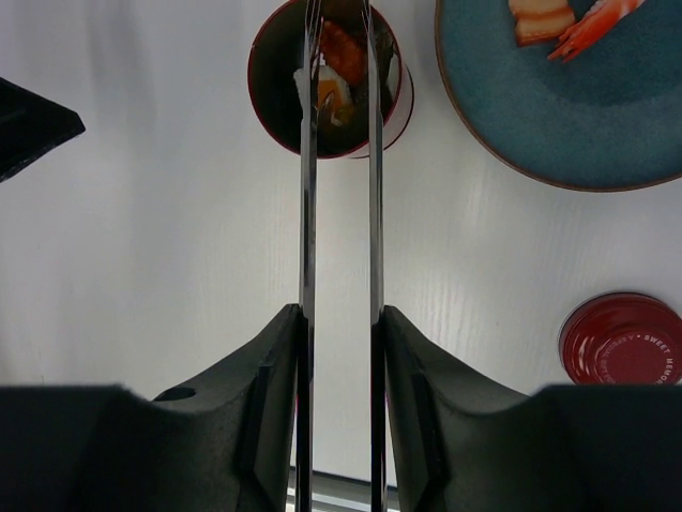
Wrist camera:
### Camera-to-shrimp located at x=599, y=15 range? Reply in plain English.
About 0.249 metres from the camera.

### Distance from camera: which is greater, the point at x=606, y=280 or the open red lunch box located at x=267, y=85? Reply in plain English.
The farther one is the point at x=606, y=280.

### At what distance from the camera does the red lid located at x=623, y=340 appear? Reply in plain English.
Maybe 0.283 metres.

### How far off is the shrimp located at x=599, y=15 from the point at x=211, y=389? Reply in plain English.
About 0.300 metres, straight-line.

